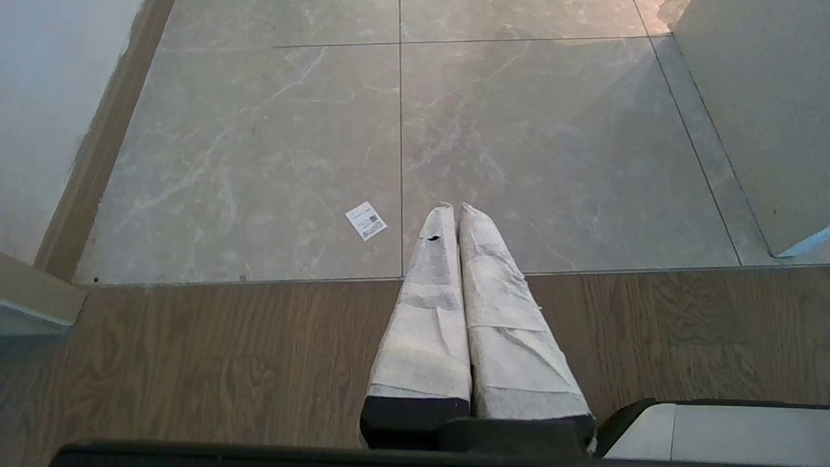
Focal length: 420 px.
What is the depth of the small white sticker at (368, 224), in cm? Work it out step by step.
Actual size ≈ 7.1 cm
Edge pixels: (356, 206), (376, 234)
Apparent size = sqrt((376 - 356)^2 + (234 - 206)^2) = 34 px
Depth = focal length * actual size / apparent size = 420 * 7.1 / 34 = 87.7 cm
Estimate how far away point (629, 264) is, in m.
0.774
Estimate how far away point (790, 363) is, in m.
0.692
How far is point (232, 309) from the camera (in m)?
0.743
